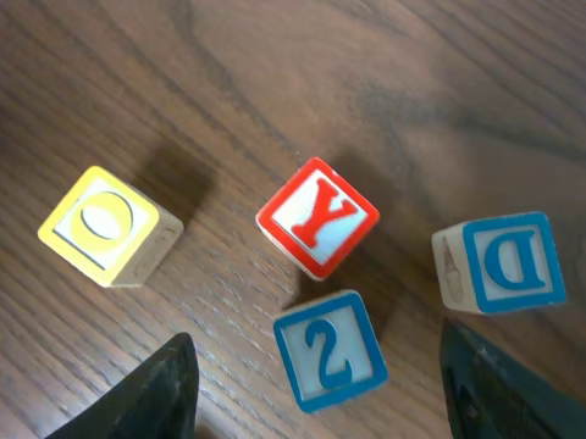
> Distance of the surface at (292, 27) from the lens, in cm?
About 17.1 cm.
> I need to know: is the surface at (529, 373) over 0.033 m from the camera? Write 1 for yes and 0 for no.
1
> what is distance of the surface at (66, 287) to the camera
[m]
Looks like 0.154 m.
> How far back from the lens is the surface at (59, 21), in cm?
It's 17.2 cm away.
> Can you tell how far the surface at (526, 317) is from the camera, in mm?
It's about 151 mm away.
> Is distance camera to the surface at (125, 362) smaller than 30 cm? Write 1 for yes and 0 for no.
1
